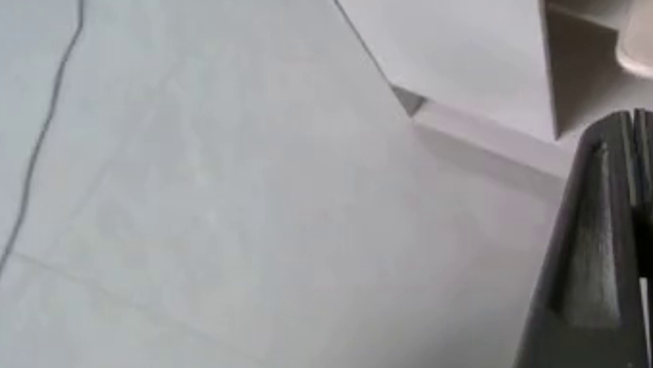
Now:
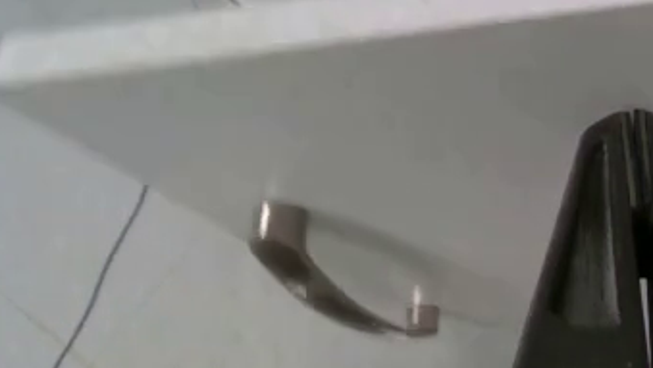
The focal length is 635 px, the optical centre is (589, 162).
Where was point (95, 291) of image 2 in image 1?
[25, 194]
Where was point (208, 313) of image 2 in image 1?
[161, 201]
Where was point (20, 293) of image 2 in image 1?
out of view
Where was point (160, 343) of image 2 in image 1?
[115, 234]
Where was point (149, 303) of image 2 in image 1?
[92, 199]
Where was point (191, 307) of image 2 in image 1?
[140, 198]
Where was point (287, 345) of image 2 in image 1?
[251, 221]
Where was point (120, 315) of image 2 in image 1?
[61, 213]
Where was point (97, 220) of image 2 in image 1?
[7, 125]
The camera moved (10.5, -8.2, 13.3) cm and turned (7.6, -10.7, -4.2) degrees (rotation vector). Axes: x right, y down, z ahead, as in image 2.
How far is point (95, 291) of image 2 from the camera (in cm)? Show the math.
Same point in image 1: (25, 194)
Lens distortion: small
Corrected for the turn = (25, 194) rotated by (-7.6, 10.7, 4.2) degrees = (201, 237)
Disparity in x = 201 - 95 = 106 px
Pixels from centre = 201 - 589 = -388 px
Depth = (focal length × move right - pixels from centre × move ahead) / disparity = (635 × 10.5 - (-388) × 13.3) / 106 = (6667.5 - (-5160.4)) / 106 = 11827.9 / 106 = 111.6 cm
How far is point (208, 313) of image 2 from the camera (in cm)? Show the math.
Same point in image 1: (161, 201)
Lens distortion: small
Corrected for the turn = (161, 201) rotated by (-7.6, 10.7, 4.2) degrees = (307, 254)
Disparity in x = 307 - 208 = 99 px
Pixels from centre = 307 - 589 = -282 px
Depth = (focal length × move right - pixels from centre × move ahead) / disparity = (635 × 10.5 - (-282) × 13.3) / 99 = (6667.5 - (-3750.6)) / 99 = 10418.1 / 99 = 105.2 cm
